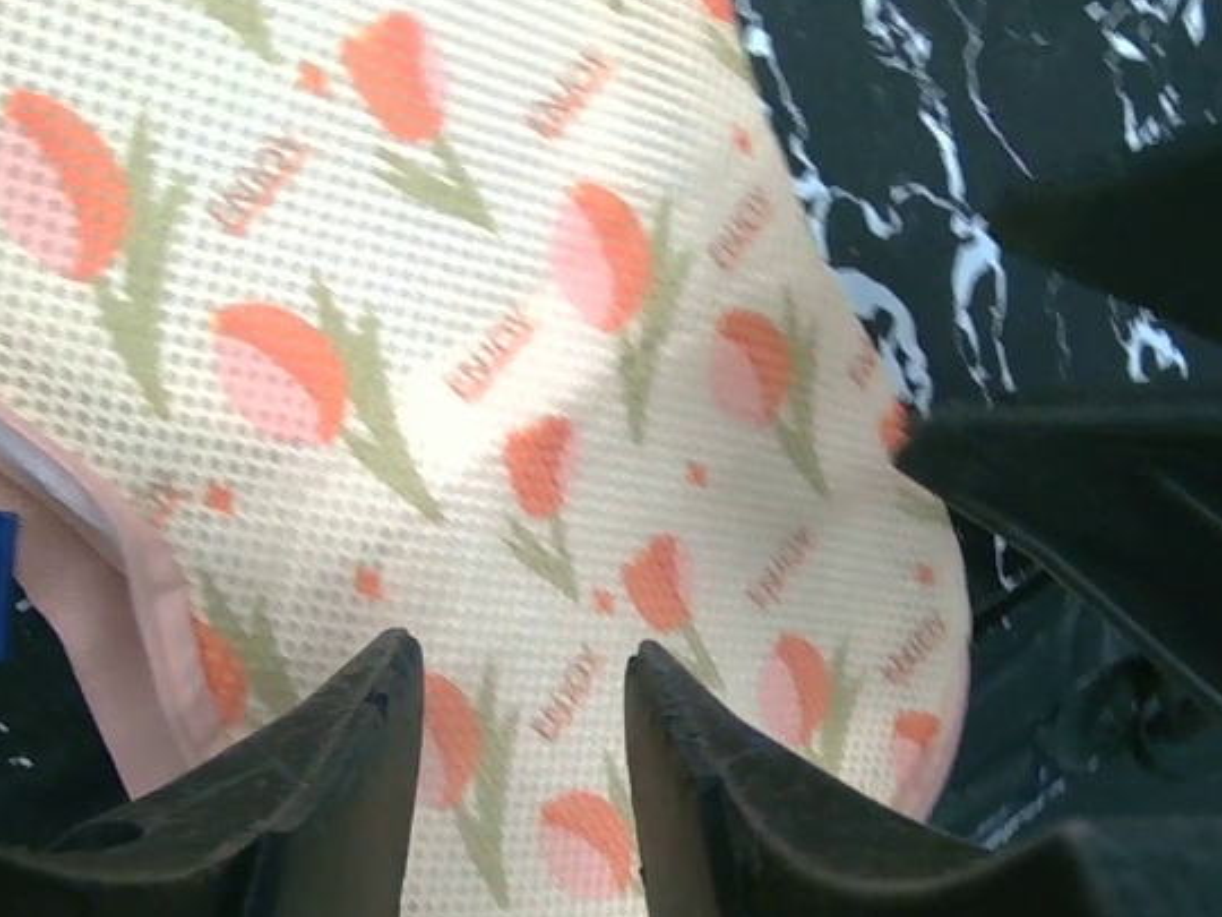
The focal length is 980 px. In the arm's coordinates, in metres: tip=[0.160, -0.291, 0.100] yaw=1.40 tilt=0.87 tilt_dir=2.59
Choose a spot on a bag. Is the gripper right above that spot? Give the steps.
Bag: pixel (322, 279)
Where the gripper would land: (424, 610)
Error right in the picture ≈ -0.019 m
Error up in the picture ≈ 0.063 m
Picture right, in the arm's axes = (cos(yaw), sin(yaw)) = (cos(1.40), sin(1.40)) = (0.170, 0.985)
Picture up, in the arm's axes = (-sin(yaw), cos(yaw)) = (-0.985, 0.170)
Move = error right * picture right + error up * picture up = -0.019 * (0.170, 0.985) + 0.063 * (-0.985, 0.170) = (-0.065, -0.008) m
Goal = tip + move = (0.160, -0.291) + (-0.065, -0.008) = (0.095, -0.299) m
Length of the move = sqrt((-0.065)^2 + (-0.008)^2) = 0.065 m
Lined up (within 0.02 m)? 0.065 >= 0.02, so no
